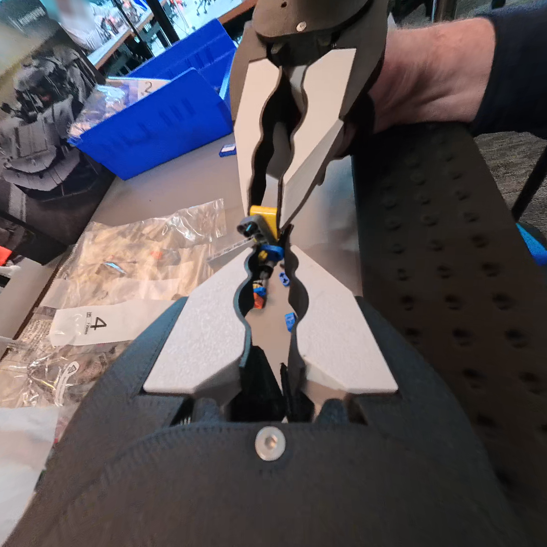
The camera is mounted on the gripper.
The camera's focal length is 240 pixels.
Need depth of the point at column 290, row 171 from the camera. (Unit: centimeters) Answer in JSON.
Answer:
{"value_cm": 13.3}
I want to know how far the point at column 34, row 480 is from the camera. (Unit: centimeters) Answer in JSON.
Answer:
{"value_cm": 13.6}
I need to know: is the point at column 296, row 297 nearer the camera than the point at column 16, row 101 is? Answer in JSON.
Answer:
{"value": true}
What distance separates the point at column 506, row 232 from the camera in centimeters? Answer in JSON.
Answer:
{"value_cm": 15.9}
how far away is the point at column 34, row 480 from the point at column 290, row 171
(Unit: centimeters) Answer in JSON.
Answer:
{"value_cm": 22.3}
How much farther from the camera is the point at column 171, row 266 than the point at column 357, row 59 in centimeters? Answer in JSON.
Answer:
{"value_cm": 16.3}
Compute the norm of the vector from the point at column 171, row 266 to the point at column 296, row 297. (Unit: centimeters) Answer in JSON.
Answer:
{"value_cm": 22.8}
